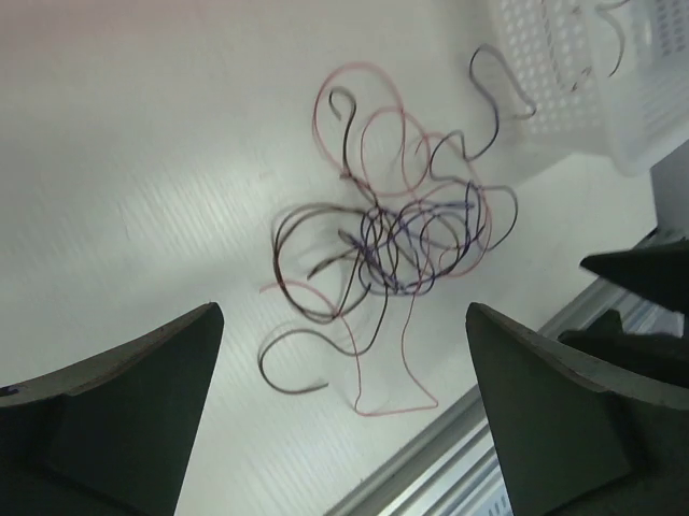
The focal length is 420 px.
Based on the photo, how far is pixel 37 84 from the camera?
0.23m

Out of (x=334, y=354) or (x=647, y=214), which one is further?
(x=647, y=214)

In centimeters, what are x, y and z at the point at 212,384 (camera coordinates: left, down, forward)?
(9.2, 8.2, 28.8)

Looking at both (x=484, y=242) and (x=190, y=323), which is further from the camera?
(x=484, y=242)

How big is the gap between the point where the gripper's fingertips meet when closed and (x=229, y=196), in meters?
0.17

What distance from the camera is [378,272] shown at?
350 mm

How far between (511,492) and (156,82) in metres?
0.27

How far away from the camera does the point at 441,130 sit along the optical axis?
1.218 ft

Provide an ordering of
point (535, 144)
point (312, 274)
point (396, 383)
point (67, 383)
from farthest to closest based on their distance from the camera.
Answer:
1. point (535, 144)
2. point (396, 383)
3. point (312, 274)
4. point (67, 383)

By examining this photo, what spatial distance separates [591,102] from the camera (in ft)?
1.09

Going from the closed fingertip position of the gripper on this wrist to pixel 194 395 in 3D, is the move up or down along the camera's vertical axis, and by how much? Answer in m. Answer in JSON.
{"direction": "down", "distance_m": 0.021}

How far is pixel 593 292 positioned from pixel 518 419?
19.12 inches

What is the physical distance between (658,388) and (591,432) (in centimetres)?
1.5

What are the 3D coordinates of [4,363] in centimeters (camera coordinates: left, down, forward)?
(18.7, 5.4, 22.9)

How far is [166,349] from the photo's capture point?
0.10 meters

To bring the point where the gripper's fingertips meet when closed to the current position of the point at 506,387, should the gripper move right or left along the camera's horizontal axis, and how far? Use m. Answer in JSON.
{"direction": "right", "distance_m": 0.045}

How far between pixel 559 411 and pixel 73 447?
0.09m

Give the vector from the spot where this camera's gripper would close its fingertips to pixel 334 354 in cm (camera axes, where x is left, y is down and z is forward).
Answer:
(0.8, 5.4, 18.6)

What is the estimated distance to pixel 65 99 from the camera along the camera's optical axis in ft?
0.76

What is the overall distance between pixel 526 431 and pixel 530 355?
19mm

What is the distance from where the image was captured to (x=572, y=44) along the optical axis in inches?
12.79

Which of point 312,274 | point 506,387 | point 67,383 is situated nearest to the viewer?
point 67,383

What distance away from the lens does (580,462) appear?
7.8 centimetres

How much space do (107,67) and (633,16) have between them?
58.4 cm

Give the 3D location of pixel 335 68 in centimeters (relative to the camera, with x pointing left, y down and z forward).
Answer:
(0.9, -14.7, 31.3)

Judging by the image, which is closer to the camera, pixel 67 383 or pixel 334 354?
pixel 67 383

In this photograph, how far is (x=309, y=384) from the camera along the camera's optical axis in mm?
327
